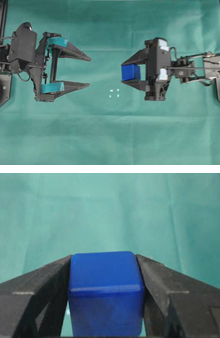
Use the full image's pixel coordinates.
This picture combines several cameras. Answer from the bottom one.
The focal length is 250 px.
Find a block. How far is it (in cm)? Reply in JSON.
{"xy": [105, 281], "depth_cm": 12.4}
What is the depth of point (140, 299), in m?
0.12
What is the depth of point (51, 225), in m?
0.41
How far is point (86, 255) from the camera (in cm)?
14.0
